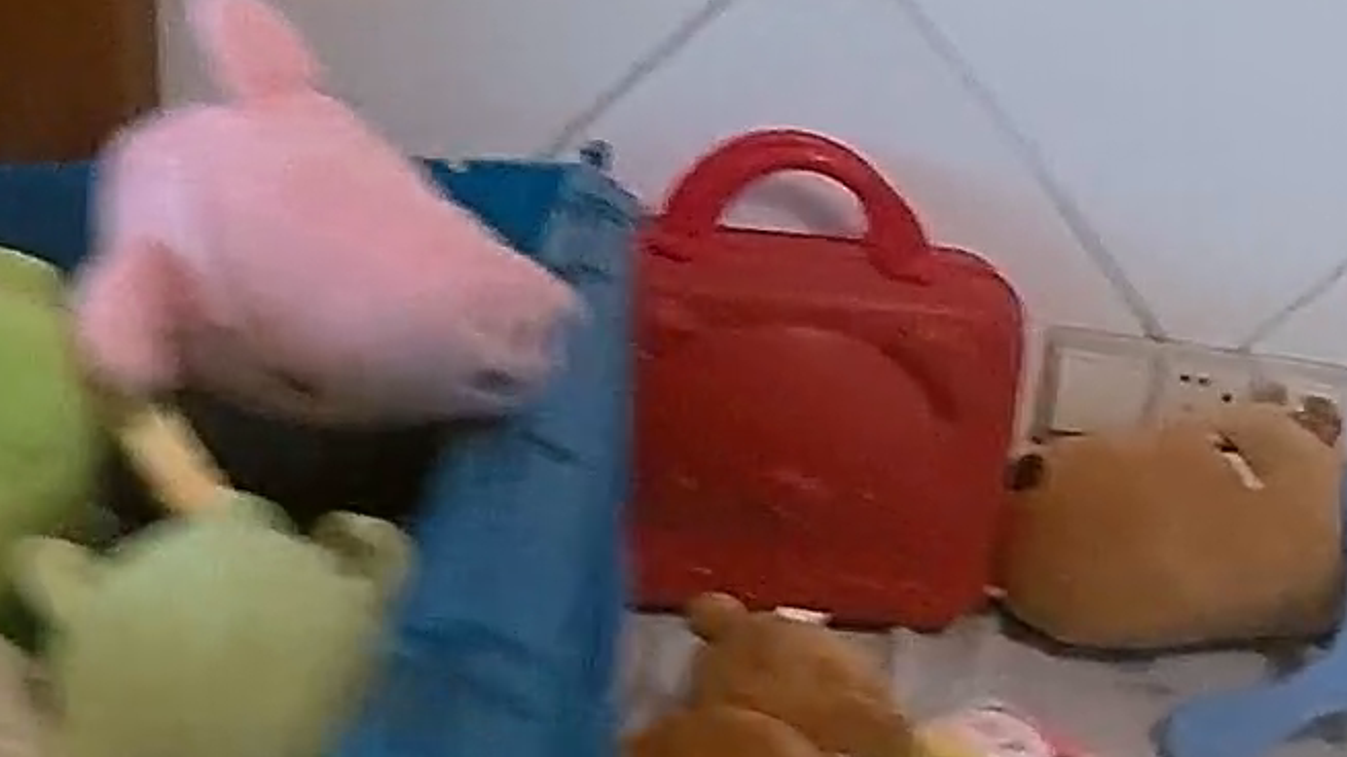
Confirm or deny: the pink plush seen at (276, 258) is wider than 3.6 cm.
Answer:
yes
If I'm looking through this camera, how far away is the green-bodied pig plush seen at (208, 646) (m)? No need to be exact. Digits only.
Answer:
0.22
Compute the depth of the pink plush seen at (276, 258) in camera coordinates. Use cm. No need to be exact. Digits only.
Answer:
26
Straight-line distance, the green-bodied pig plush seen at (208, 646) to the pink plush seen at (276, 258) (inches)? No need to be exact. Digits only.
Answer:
3
